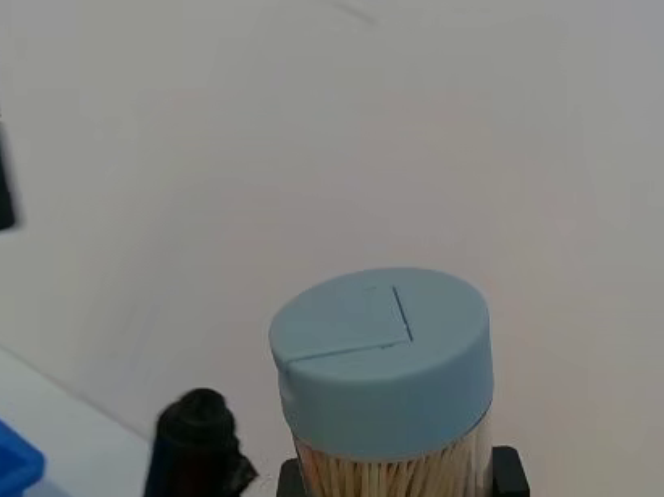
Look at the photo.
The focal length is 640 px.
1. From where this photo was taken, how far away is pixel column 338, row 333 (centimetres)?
12.6 centimetres
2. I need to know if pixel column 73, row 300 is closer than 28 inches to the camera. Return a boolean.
true
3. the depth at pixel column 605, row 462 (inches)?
13.2 inches
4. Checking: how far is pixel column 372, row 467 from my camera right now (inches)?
4.8 inches
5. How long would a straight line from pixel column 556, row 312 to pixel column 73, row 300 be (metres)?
0.374 metres
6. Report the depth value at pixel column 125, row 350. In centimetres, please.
50.2 centimetres
